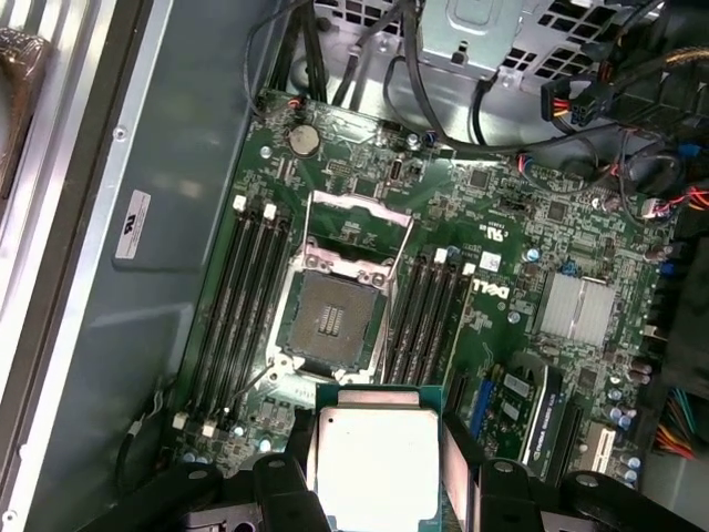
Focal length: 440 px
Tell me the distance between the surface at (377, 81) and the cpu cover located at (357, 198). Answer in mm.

124

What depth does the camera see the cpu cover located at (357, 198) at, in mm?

242

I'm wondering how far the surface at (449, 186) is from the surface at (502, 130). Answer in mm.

62

